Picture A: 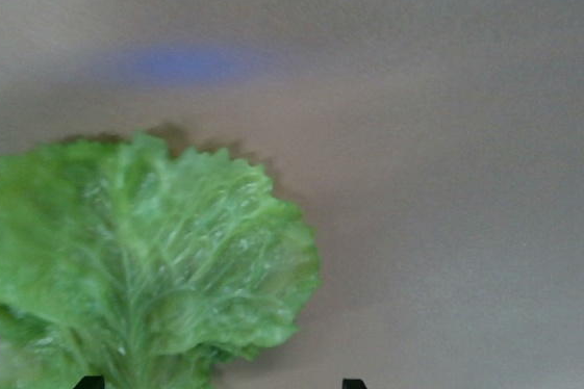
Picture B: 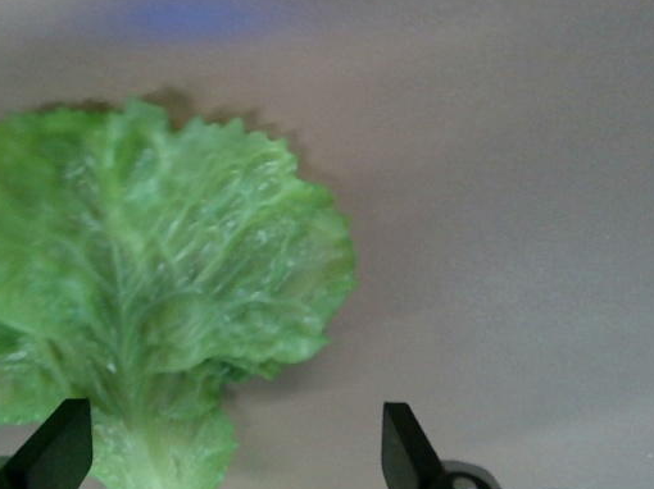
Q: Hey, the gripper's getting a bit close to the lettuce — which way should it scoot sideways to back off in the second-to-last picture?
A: right
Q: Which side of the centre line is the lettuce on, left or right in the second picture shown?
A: left
